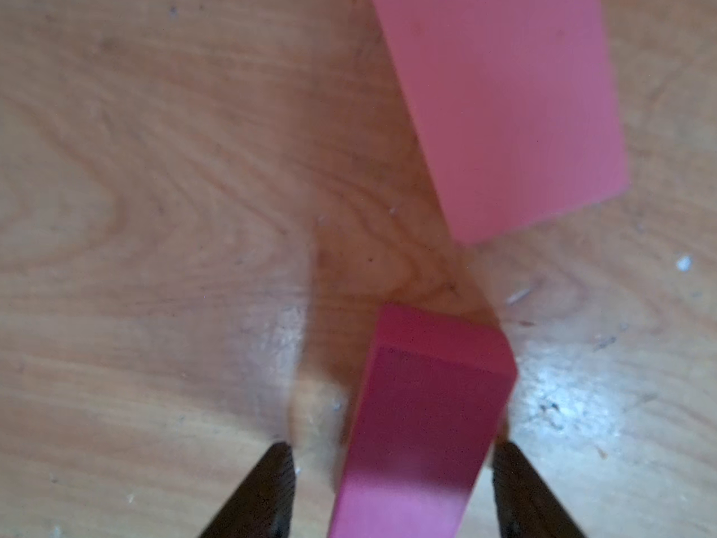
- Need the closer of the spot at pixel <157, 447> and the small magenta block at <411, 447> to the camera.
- the small magenta block at <411, 447>
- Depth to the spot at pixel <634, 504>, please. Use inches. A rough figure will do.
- 4 in
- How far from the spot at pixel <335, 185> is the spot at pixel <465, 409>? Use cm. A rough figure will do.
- 5 cm
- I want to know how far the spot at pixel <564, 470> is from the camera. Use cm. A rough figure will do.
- 10 cm
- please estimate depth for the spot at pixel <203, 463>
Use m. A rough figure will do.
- 0.11 m
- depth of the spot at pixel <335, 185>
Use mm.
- 75 mm
